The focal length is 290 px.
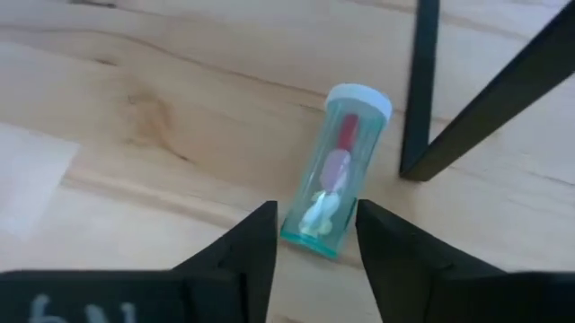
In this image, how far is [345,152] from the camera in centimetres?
10.8

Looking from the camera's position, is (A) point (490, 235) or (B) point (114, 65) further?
(B) point (114, 65)

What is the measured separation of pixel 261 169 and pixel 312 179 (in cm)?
2.9

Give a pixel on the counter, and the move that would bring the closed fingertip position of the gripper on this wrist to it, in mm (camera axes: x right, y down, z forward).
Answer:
[134, 117], offset (-86, -41, 31)

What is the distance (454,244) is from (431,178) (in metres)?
0.027

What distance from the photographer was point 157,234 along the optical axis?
12.1cm

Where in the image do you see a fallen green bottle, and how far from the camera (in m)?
(338,170), 0.106 m

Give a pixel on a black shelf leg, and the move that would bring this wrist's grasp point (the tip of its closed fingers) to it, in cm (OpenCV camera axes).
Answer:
(419, 90), offset (5.0, -5.3, 2.7)

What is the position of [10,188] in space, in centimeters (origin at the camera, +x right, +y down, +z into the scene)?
(-12.8, 1.2, 13.1)

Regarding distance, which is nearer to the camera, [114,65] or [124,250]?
[124,250]

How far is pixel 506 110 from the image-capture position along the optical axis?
6.4cm

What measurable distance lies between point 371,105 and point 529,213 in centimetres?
7.8

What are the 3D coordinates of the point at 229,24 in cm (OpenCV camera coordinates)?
(-3.3, -7.5, 15.6)

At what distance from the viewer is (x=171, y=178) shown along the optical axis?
0.129 m

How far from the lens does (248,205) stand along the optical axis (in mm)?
123

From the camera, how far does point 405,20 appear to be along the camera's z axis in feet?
0.494

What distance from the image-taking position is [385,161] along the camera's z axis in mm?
126

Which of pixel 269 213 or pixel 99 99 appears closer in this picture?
pixel 269 213

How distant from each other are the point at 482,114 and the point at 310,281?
8.1 centimetres

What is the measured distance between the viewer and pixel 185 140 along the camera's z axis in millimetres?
134
